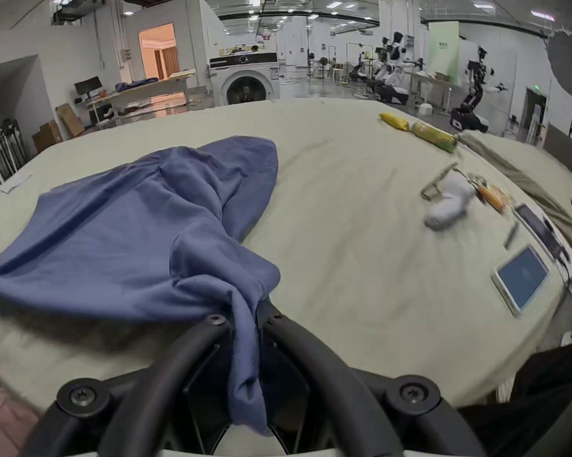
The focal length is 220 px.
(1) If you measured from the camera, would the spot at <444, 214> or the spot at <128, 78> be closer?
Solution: The spot at <444, 214>.
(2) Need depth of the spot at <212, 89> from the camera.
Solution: 162.4cm.
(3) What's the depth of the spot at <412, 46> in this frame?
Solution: 444.6cm.
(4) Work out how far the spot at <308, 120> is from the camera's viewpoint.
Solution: 66.7cm.
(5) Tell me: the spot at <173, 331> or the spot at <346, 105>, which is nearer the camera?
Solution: The spot at <173, 331>.
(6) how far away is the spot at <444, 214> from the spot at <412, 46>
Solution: 763.5cm.
